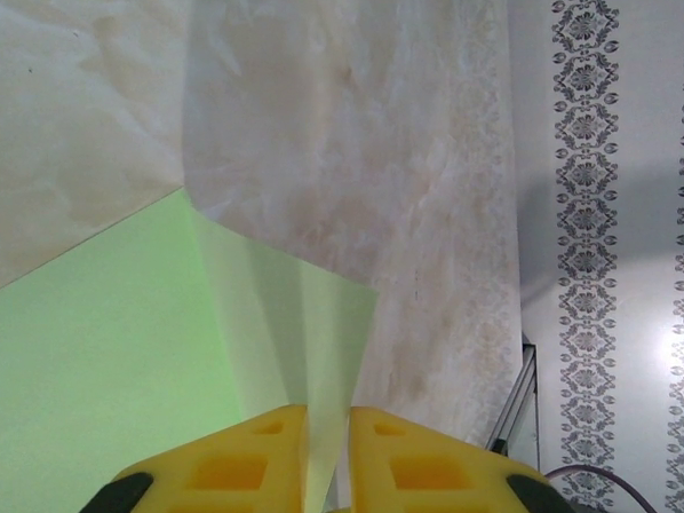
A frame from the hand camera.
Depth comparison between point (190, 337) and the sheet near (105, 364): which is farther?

It's point (190, 337).

